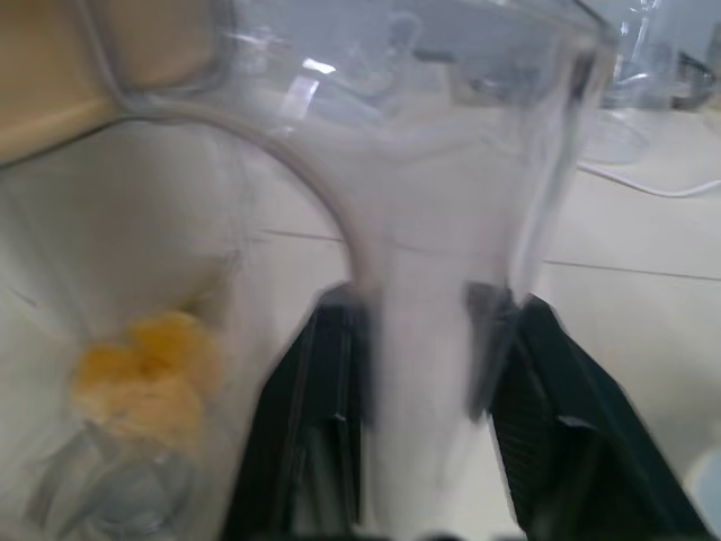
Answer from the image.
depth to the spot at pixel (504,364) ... 7 centimeters
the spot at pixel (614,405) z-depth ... 6 centimeters
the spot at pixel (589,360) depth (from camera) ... 7 centimeters
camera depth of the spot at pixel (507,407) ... 7 centimeters
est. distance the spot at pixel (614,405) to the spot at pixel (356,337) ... 4 centimeters
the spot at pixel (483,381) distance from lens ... 7 centimeters
